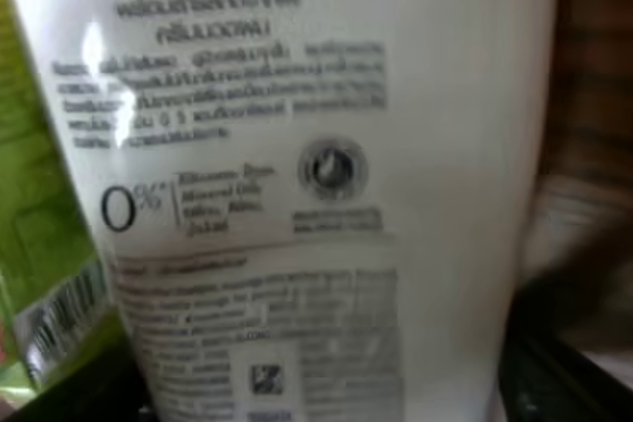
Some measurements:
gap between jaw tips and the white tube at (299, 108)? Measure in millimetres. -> 55 millimetres
